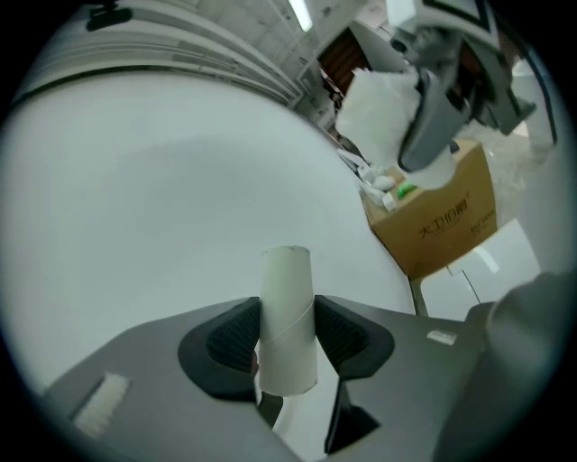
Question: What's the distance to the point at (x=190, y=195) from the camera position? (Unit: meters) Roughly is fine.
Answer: 0.22m

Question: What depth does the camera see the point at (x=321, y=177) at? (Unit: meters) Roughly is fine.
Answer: 0.70m

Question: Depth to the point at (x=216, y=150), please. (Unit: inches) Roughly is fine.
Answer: 13in

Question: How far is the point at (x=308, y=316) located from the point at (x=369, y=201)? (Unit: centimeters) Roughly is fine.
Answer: 108cm

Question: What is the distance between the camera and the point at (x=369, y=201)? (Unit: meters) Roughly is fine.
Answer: 0.94m

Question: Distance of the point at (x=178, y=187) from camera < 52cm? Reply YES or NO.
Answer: YES

